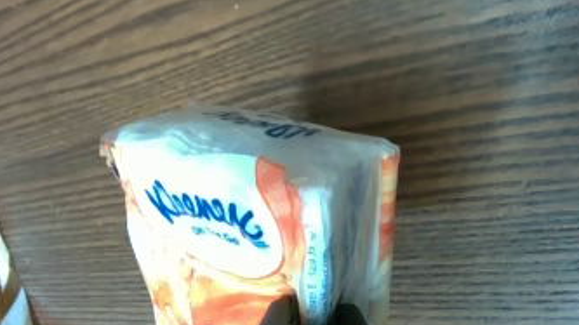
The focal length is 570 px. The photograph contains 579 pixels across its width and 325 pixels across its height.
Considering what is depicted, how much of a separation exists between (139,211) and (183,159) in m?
0.019

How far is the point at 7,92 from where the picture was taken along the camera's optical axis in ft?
0.788

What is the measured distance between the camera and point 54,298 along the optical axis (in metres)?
0.271

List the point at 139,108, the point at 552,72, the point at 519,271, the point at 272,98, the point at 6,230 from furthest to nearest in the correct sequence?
the point at 6,230 → the point at 139,108 → the point at 272,98 → the point at 519,271 → the point at 552,72

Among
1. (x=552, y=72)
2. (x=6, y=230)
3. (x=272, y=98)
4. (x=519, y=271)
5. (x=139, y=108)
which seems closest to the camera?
(x=552, y=72)

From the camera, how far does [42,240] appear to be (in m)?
0.261

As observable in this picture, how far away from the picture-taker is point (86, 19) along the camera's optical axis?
0.201 meters

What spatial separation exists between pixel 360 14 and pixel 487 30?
33 millimetres

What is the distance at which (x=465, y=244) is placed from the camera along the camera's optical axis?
14.9cm

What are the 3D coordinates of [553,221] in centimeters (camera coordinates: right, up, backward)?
(6.4, -1.4, -13.5)

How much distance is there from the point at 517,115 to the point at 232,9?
8.6 cm

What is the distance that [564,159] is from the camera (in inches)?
5.06

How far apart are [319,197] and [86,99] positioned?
0.514 ft

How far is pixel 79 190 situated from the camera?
234 millimetres

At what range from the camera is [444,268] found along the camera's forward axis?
0.155 m

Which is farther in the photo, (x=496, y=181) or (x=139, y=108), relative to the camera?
(x=139, y=108)

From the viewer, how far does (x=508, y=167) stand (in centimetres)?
13.6

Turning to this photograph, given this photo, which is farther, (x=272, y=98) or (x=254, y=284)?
(x=272, y=98)

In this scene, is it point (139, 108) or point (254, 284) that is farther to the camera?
point (139, 108)

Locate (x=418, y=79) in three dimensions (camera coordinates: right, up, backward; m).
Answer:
(0.033, 0.021, -0.142)

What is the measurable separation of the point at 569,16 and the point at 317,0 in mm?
64

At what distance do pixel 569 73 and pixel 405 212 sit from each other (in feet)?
0.186

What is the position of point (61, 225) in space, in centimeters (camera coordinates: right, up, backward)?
(-9.7, -2.6, -24.9)
